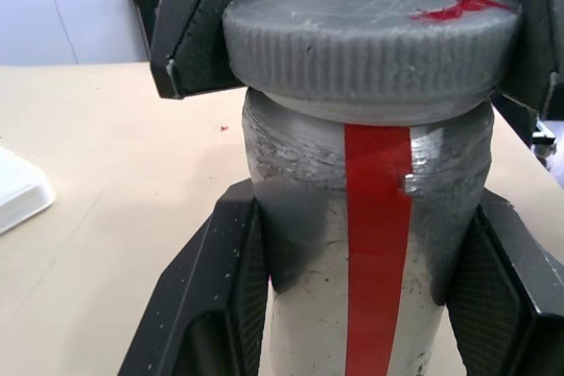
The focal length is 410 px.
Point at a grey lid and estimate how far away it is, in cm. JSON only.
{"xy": [346, 45], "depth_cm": 5.3}
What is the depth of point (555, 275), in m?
0.061
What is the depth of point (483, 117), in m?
0.066
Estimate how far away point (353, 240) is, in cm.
6.7
